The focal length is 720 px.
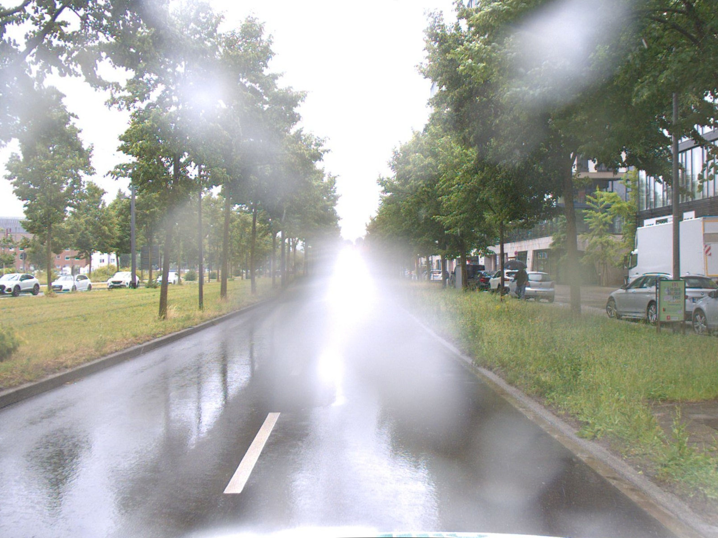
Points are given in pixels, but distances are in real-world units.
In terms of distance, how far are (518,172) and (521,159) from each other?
798 mm

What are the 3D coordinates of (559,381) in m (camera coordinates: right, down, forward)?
(2.50, 1.34, 8.93)

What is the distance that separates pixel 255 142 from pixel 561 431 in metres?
26.4

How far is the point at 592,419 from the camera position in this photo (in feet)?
22.8

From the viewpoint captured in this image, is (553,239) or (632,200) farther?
(553,239)

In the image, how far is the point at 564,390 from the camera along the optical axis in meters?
8.38

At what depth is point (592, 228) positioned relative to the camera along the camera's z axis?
59497mm

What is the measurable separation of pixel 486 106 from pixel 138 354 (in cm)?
1247

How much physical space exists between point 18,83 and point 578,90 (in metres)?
9.34

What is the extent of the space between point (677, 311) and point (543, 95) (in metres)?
6.83

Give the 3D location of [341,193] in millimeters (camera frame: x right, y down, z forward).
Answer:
(-1463, -6043, 61054)

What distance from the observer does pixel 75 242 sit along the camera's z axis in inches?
2783

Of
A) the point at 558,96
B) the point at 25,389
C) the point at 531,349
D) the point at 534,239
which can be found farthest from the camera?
the point at 534,239

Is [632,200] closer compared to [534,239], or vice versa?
[632,200]

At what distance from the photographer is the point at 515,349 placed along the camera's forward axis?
12.3m

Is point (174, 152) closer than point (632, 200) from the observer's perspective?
Yes

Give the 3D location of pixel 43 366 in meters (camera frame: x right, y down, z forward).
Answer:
(-4.44, 1.30, 10.43)

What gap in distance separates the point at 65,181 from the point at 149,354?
28.5 meters

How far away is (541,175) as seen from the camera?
911 inches

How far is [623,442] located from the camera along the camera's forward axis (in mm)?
6241

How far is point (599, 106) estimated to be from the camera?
11.7 metres

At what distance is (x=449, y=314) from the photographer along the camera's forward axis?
851 inches

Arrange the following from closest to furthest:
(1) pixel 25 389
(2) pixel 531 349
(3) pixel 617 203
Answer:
(1) pixel 25 389 < (2) pixel 531 349 < (3) pixel 617 203
